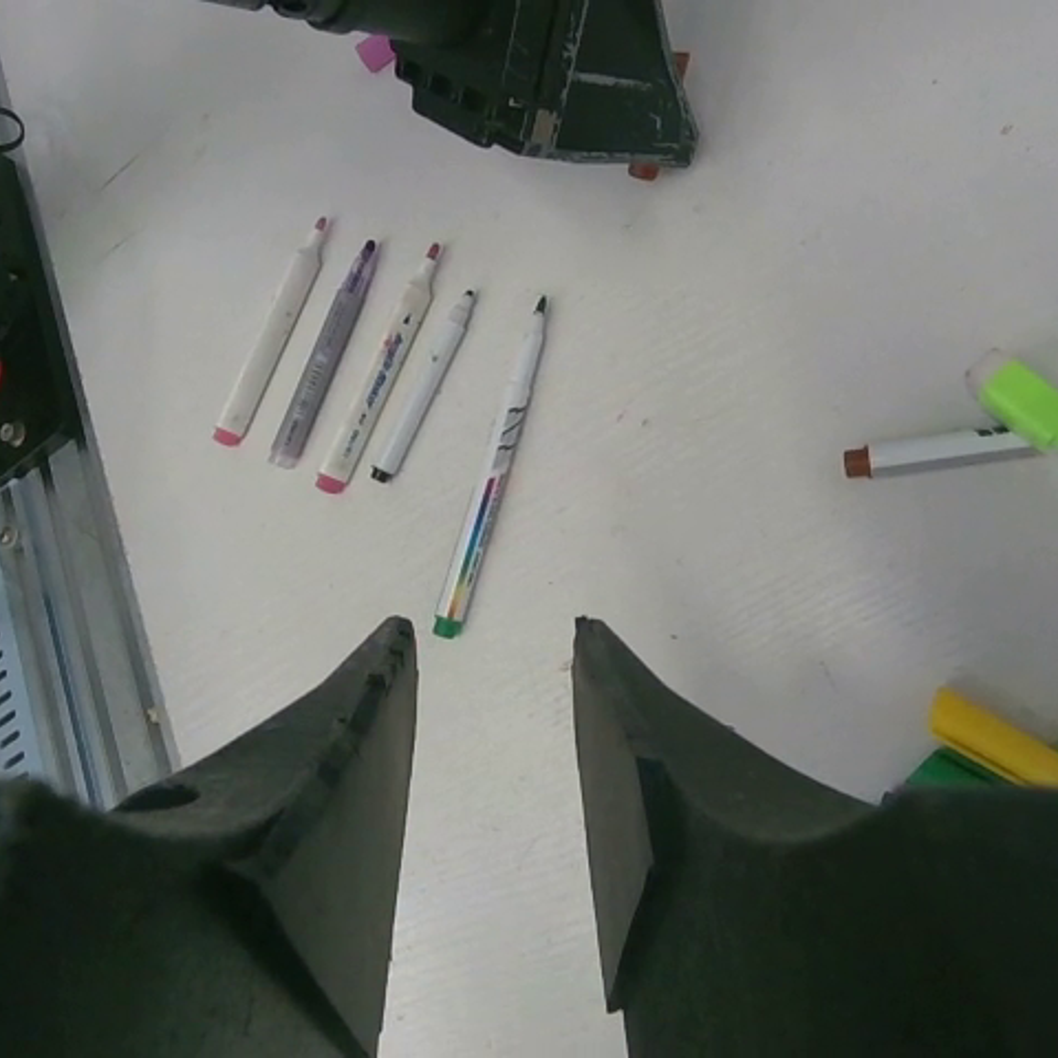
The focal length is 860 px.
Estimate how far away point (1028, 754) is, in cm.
23.6
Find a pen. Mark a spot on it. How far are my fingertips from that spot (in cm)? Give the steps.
Where the fingertips would meet: at (495, 637), depth ≈ 14.9 cm
Pen: at (479, 527), depth ≈ 32.5 cm
Forward = object depth - fingertip depth = 32.5 - 14.9 = 17.6 cm
Right of the fingertips ≈ -0.8 cm
Down from the fingertips ≈ -2.0 cm
Total distance = √(forward² + right² + down²) = √(17.6² + (-0.8)² + (-2.0)²) = 17.7 cm
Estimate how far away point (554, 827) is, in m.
0.30
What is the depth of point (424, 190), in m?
0.37
